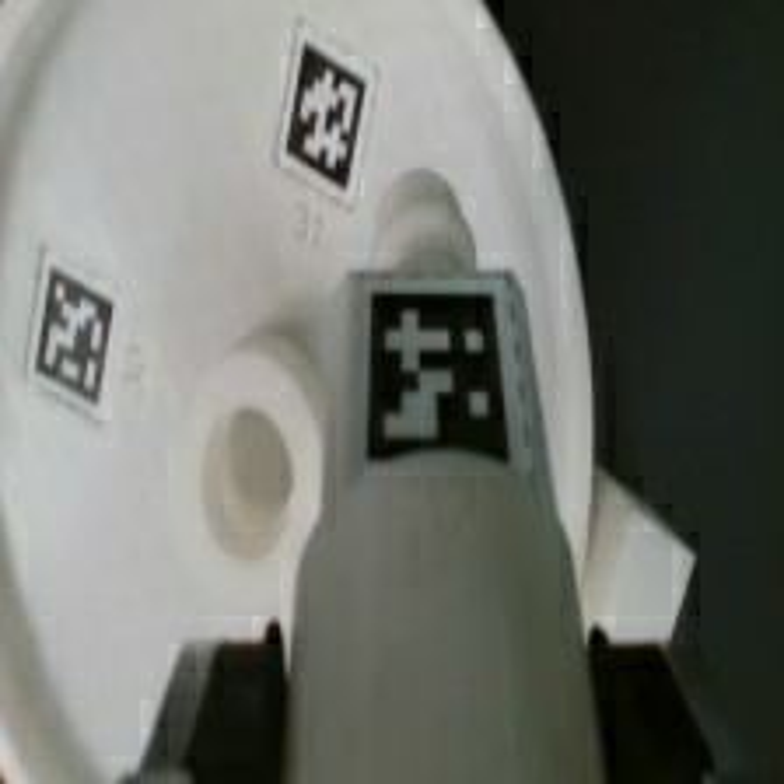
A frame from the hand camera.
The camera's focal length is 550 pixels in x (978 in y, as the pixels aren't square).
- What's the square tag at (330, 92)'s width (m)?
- 0.027m
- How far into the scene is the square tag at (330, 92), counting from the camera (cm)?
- 17.3cm
